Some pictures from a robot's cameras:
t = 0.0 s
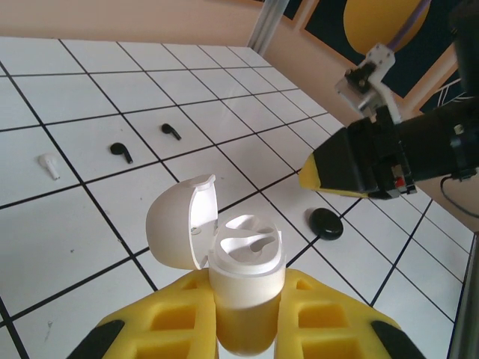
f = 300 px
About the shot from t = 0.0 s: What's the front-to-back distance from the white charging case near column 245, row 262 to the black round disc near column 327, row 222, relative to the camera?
33.1 cm.
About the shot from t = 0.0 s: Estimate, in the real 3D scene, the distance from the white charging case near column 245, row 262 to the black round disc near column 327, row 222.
35.4 cm.
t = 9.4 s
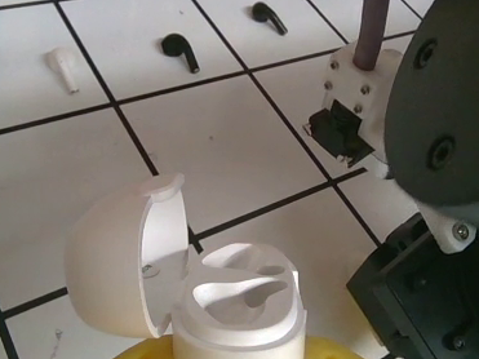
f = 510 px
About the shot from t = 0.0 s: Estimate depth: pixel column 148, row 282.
27.1 cm.
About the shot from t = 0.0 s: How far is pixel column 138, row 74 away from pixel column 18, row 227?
33.2 cm.
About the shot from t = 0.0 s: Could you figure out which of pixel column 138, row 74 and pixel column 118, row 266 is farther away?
Pixel column 138, row 74.
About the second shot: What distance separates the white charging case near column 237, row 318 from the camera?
8.2 cm.
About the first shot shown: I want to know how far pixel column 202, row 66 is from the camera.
62.0 cm.
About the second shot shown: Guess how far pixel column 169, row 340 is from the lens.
8.3 cm.
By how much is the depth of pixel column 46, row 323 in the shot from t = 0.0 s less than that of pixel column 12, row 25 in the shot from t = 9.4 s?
10.3 cm.
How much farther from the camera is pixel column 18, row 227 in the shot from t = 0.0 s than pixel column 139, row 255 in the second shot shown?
17.4 cm.
